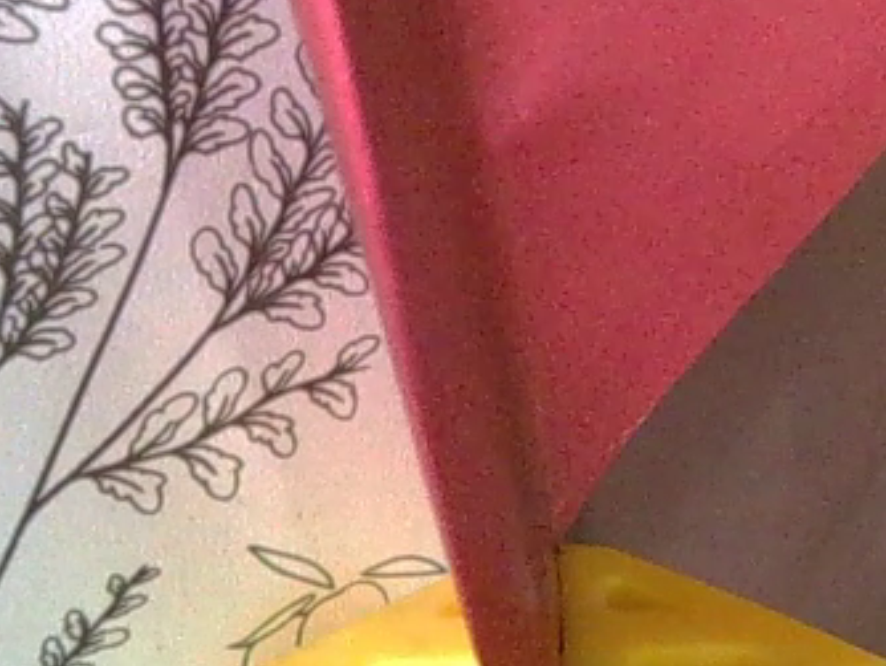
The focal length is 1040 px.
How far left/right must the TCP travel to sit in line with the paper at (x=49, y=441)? Looks like 1.4 in to the left.
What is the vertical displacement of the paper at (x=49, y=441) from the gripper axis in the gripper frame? Target offset 1.0 in up.
